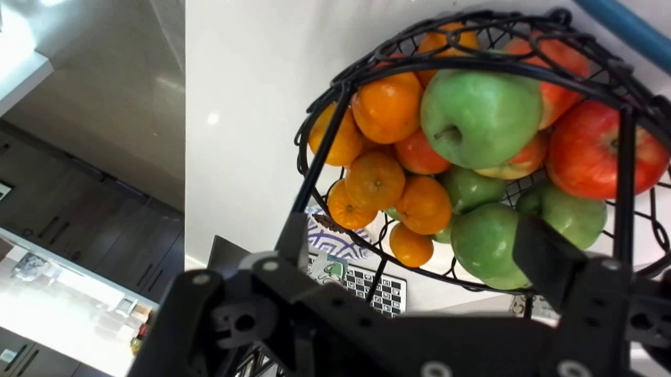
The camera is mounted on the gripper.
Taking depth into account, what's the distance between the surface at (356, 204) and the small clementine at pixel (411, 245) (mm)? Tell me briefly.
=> Straight-line distance, the surface at (356, 204) to the small clementine at pixel (411, 245): 95 millimeters.
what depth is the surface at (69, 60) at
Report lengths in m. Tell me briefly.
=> In camera coordinates, the surface at (69, 60) has a depth of 2.408 meters.
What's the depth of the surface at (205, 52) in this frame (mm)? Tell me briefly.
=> The range from the camera to the surface at (205, 52) is 446 millimeters.
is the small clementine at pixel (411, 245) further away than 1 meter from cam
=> Nope
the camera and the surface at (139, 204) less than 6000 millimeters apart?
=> Yep
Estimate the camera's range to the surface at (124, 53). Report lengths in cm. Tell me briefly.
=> The distance between the lens and the surface at (124, 53) is 212.9 centimeters.
